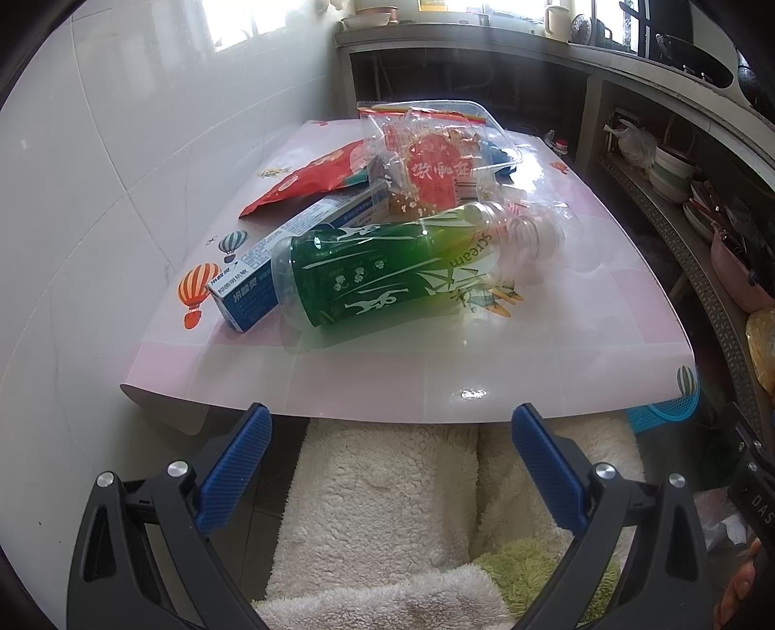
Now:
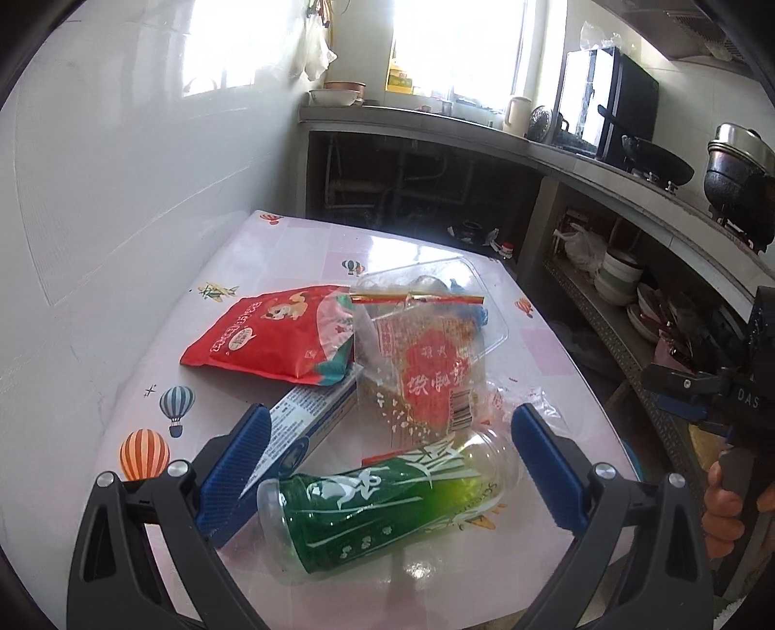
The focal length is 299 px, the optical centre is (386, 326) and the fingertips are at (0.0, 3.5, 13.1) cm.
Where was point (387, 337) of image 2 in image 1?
[392, 137]
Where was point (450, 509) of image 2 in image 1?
[443, 252]
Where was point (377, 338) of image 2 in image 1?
[383, 138]
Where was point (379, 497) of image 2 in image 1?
[375, 234]
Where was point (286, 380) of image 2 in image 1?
[319, 192]
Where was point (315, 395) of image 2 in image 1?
[341, 197]
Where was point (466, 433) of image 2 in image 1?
[465, 203]
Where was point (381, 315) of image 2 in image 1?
[387, 123]
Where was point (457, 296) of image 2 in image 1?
[456, 112]
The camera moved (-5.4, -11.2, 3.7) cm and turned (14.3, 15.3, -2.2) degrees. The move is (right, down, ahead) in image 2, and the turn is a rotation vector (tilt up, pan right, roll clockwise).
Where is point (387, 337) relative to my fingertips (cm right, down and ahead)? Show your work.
In image 1: (392, 137)
Lens distortion: too large to triangulate
Depth: about 21.0 cm
Right of the camera = (x - centre x) * depth / focal length = (387 - 386) * 21.0 / 299 = 0.1 cm
Down from the camera = (y - centre y) * depth / focal length = (337 - 326) * 21.0 / 299 = 0.8 cm
Offset = (right, down, depth) - fingertips = (0.1, 0.8, 21.0) - (0.0, 3.5, 13.1) = (0.1, -2.7, 7.9) cm
Would the fingertips close on that exact spot? no
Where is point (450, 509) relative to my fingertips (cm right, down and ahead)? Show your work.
In image 1: (443, 252)
Lens distortion: too large to triangulate
Depth: about 15.9 cm
Right of the camera: about 4.0 cm
Down from the camera: about 11.4 cm
Offset = (right, down, depth) - fingertips = (4.0, 11.4, 15.9) - (0.0, 3.5, 13.1) = (4.0, 7.9, 2.8) cm
Would the fingertips close on that exact spot? no
